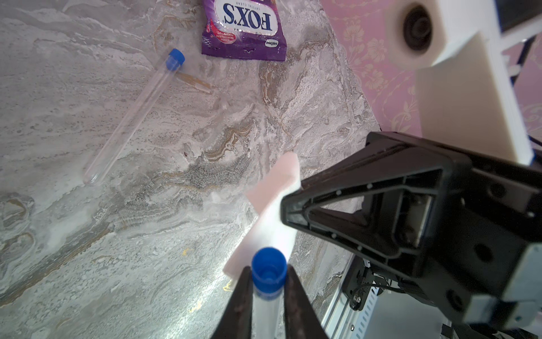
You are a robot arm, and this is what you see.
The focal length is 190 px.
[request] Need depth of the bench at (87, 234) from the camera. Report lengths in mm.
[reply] 178 millimeters
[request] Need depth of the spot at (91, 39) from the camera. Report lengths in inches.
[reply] 7.4 inches
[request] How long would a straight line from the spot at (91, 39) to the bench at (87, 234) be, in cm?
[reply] 17.8 centimeters
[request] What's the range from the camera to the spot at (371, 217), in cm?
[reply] 12.0 centimeters
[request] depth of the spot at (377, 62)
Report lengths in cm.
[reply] 45.8 centimeters
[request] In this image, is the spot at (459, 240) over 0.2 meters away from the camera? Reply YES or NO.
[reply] NO
